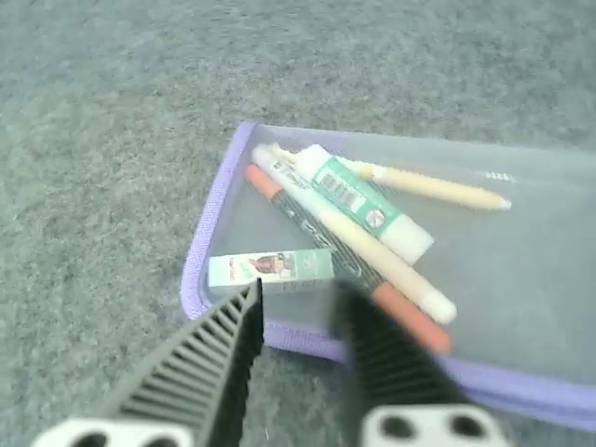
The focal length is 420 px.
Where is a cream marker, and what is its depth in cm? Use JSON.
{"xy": [419, 291], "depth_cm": 19.8}
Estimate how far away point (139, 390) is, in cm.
8.3
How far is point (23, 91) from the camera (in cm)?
29.8
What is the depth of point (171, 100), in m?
0.289
